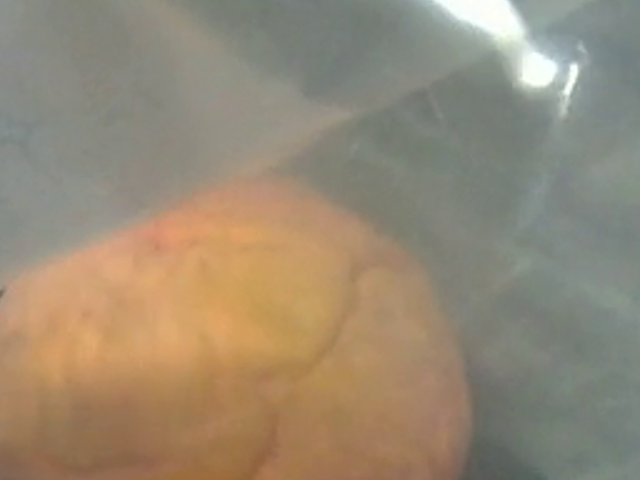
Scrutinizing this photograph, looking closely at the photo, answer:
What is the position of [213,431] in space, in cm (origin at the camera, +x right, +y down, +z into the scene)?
(-1.0, 1.9, 10.4)

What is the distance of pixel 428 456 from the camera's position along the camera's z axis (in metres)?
0.113

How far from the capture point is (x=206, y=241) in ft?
0.377

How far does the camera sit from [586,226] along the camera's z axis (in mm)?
154

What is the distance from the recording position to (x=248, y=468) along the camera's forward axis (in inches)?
4.09

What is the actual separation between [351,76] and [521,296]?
0.044 meters

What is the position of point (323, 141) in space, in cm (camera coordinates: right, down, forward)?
(0.0, -1.5, 17.3)

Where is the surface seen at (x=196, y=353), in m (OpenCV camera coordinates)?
(-0.012, 0.011, 0.107)

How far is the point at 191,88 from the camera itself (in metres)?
0.182

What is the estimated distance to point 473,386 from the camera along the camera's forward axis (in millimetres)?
160

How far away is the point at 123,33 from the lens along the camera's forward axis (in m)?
0.186

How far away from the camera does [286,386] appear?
10.7cm

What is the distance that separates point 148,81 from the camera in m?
0.184
